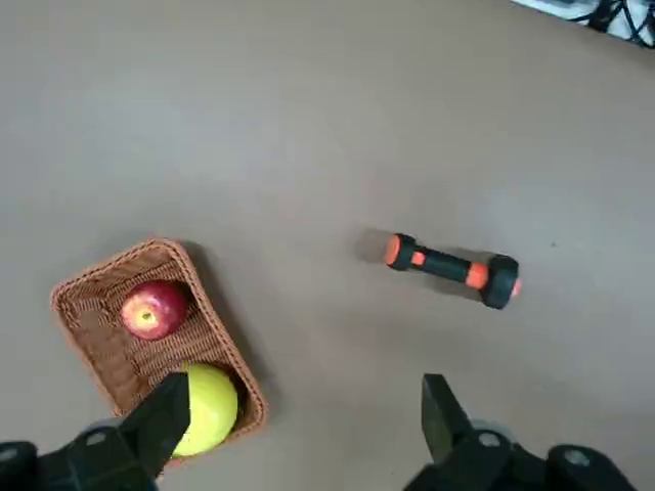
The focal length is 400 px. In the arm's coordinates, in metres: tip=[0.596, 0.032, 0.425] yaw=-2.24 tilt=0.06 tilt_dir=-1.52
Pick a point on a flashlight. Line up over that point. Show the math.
Flashlight: pixel (450, 268)
Where the gripper would land: (315, 260)
Offset right in the image ≈ 0.175 m
Offset up in the image ≈ -0.004 m
Image right, in the arm's axes = (cos(yaw), sin(yaw)) = (cos(-2.24), sin(-2.24)) = (-0.620, -0.784)
Image up, in the arm's axes = (-sin(yaw), cos(yaw)) = (0.784, -0.620)
Move = offset right × image right + offset up × image up = 0.175 × (-0.620, -0.784) + (-0.004) × (0.784, -0.620) = (-0.112, -0.135) m
New position = tip + move = (0.596, 0.032) + (-0.112, -0.135) = (0.484, -0.103) m
Length of the move = √((-0.112)² + (-0.135)²) = 0.175 m
Lined up already (within 0.02 m)? 0.175 ≥ 0.02, so no
